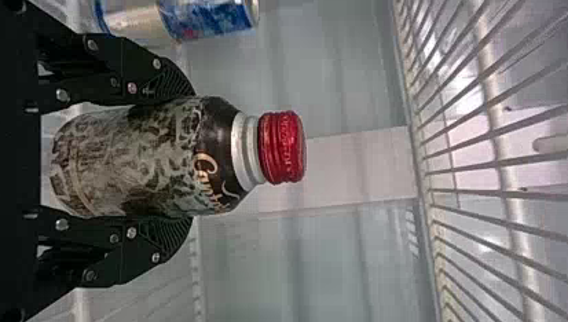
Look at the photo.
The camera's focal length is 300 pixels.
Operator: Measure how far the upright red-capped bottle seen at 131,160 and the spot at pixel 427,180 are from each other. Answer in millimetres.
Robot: 284
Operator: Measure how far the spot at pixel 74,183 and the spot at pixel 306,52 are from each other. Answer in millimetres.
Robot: 313
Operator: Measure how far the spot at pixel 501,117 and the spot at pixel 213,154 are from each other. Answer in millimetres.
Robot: 155
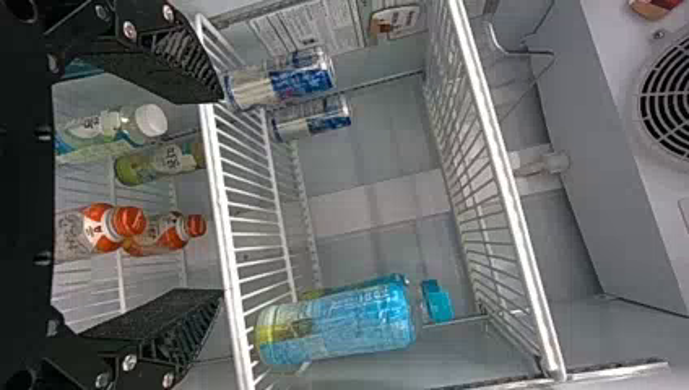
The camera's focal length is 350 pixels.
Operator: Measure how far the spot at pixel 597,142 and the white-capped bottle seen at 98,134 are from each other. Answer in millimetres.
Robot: 674
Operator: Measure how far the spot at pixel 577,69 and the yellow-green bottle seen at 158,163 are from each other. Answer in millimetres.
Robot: 667
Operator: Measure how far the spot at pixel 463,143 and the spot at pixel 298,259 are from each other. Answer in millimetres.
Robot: 347
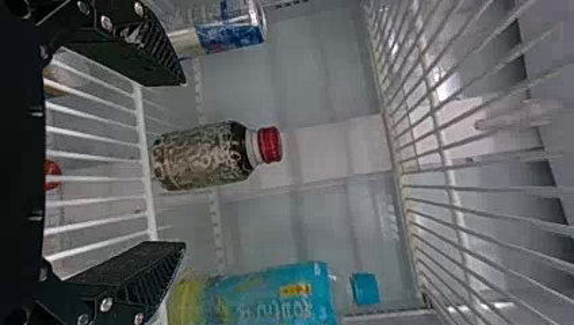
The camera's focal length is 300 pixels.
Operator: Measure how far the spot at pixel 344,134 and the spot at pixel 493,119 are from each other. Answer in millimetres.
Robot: 198
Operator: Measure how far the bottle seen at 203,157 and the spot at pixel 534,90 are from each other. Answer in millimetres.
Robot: 431
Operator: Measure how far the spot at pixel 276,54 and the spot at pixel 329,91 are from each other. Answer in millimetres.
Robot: 105
